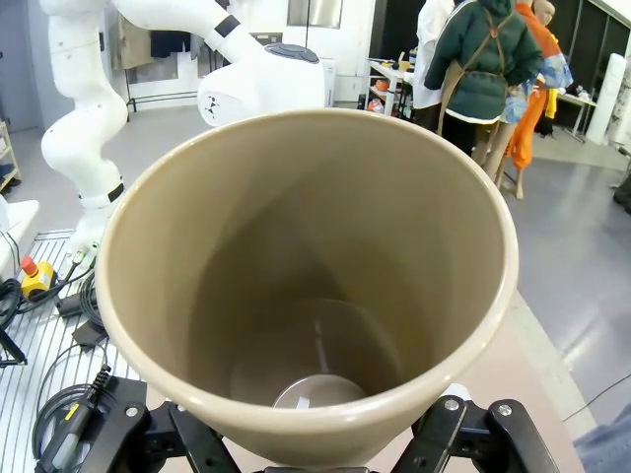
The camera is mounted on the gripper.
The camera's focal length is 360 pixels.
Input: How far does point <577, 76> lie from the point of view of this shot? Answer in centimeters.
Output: Point <577, 76> has a depth from the camera of 381.9 cm.
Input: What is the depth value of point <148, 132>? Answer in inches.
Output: Relative to the camera, point <148, 132> sits at a depth of 116.9 in.
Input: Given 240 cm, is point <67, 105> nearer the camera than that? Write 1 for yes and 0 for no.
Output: 0
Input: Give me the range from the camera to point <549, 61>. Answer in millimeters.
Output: The depth of point <549, 61> is 1518 mm.
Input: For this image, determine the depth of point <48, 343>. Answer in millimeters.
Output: Point <48, 343> has a depth from the camera of 604 mm.
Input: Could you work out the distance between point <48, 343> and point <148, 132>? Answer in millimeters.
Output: Straight-line distance, point <48, 343> to point <148, 132>: 2872 mm.
